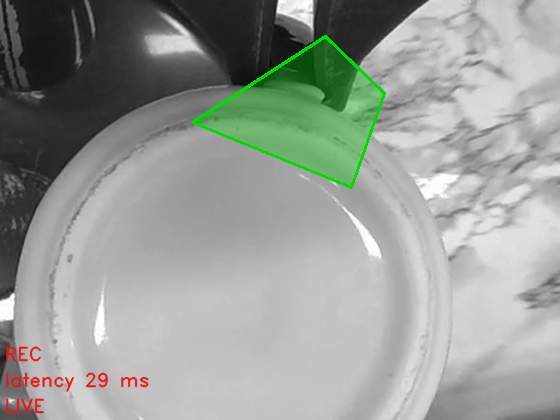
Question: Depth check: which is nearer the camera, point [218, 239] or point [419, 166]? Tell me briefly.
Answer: Point [218, 239] is nearer the lens.

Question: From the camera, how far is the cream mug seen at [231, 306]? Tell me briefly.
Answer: I'd say 10.7cm.

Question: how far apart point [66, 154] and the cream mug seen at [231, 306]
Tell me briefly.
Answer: Roughly 20.1cm.

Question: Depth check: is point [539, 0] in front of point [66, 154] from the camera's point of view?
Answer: No.

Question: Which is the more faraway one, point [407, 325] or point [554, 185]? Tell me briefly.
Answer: That would be point [554, 185].

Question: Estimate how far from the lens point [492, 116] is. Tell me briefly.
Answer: Around 35.3cm.

